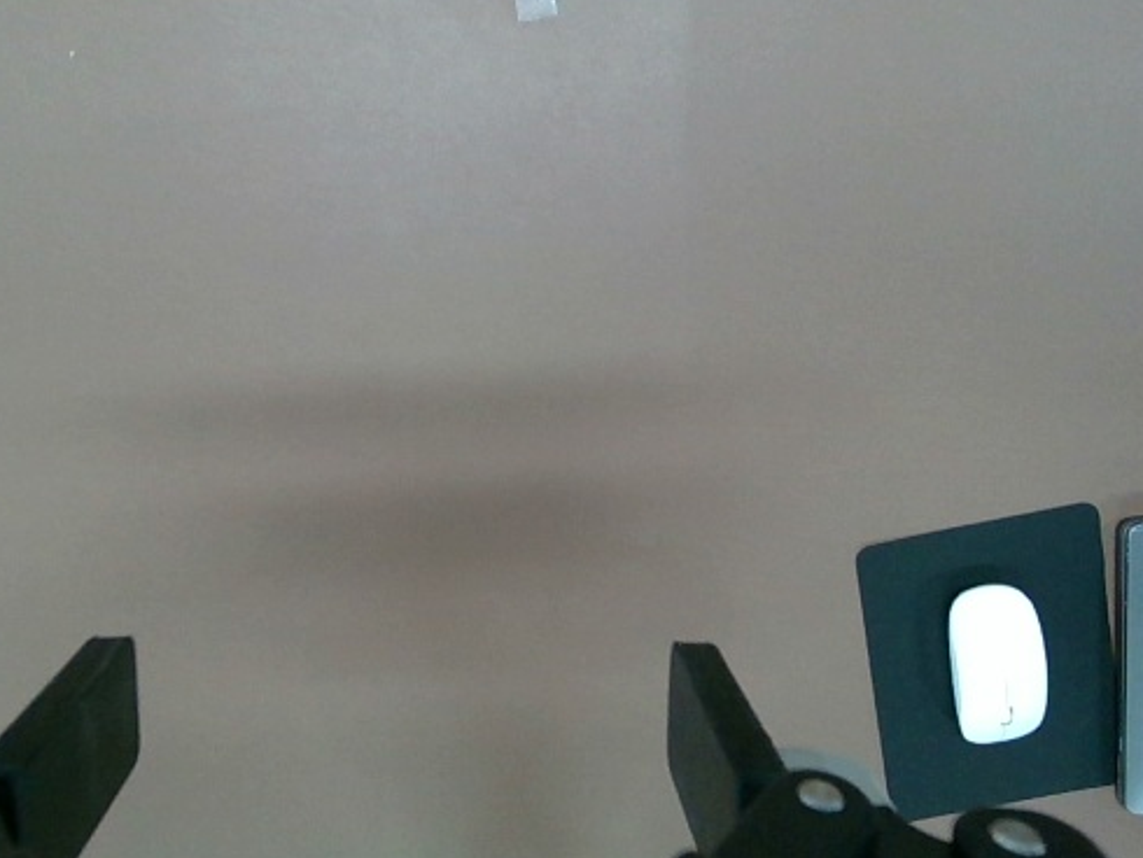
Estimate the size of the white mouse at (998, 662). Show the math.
Actual size ≈ 10.5 cm
Edge pixels: (990, 583), (1006, 739)
Apparent size = √((1006 − 990)² + (739 − 583)²) = 157 px
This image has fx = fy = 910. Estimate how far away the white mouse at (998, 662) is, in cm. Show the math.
Distance = focal length × actual size / apparent size = 910 × 10.5 / 157 = 60.9 cm
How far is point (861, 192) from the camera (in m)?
0.555
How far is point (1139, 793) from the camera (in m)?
0.604
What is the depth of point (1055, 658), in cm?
59.9
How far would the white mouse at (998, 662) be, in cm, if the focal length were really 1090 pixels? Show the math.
Distance = focal length × actual size / apparent size = 1090 × 10.5 / 157 = 72.9 cm
